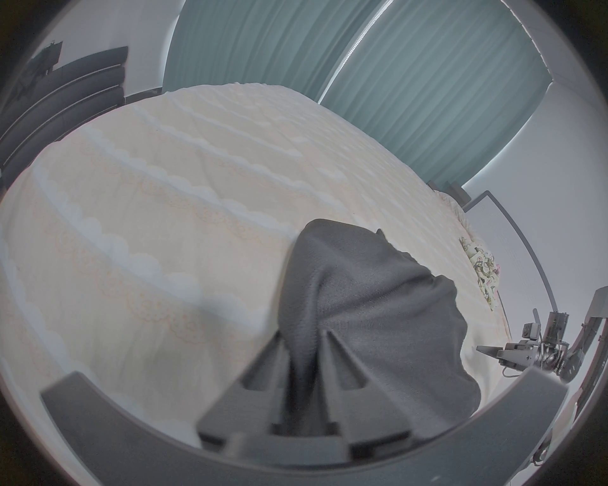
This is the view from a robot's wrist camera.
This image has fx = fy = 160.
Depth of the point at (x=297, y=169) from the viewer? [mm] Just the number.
206
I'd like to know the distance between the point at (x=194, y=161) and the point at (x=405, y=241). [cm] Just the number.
31.7
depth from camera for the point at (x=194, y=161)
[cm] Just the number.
13.3
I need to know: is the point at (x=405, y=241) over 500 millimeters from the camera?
no
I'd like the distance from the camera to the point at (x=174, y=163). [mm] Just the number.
120
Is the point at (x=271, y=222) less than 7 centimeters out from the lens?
no
